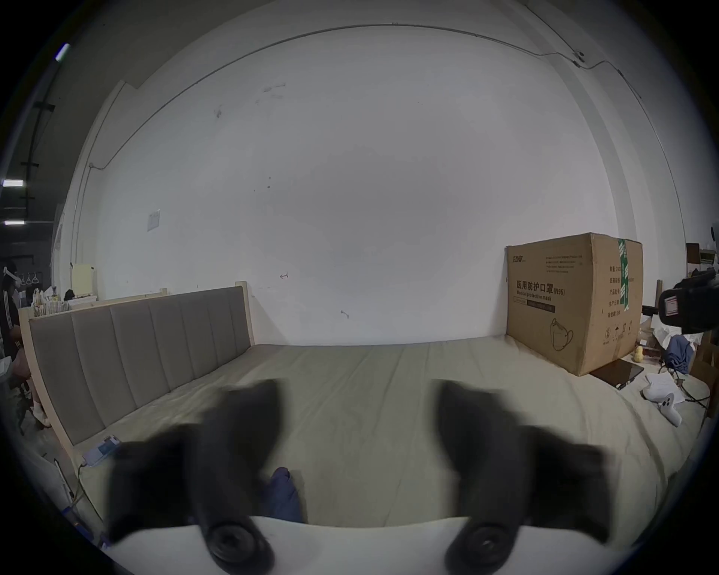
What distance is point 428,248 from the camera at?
Estimated at 106cm.
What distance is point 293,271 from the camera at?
Estimated at 114cm.
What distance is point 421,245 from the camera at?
Estimated at 106cm.
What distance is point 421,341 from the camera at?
Estimated at 111cm.
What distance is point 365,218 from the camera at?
Estimated at 108cm.
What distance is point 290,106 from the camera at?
Estimated at 105cm.
